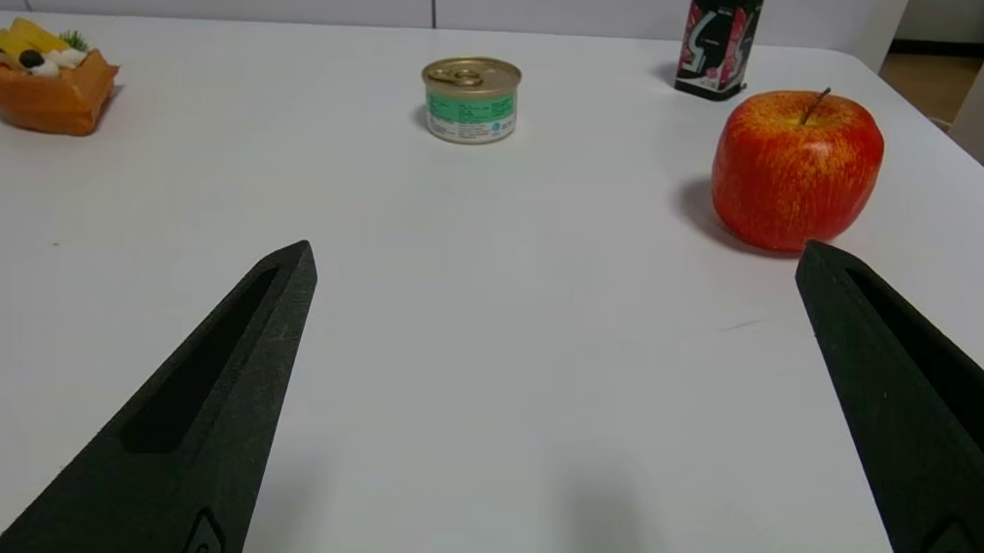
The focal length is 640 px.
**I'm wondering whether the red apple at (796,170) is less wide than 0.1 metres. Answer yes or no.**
yes

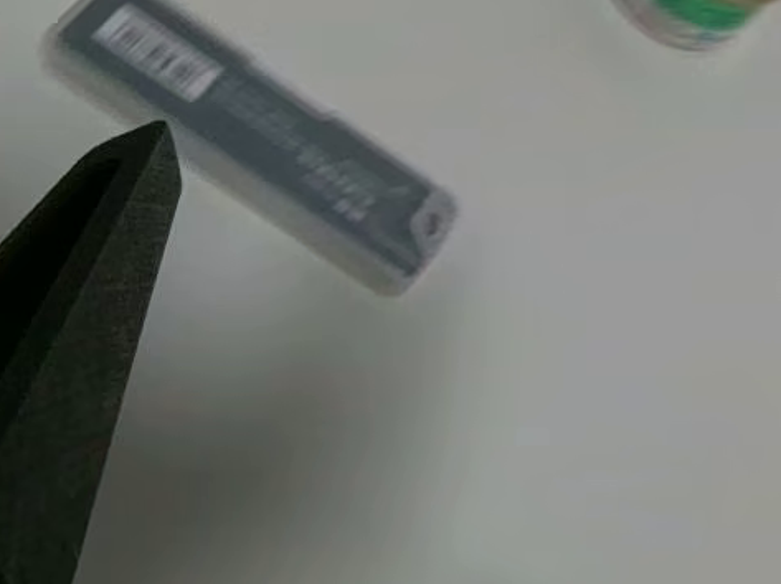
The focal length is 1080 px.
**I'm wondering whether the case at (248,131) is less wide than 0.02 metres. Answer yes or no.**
no

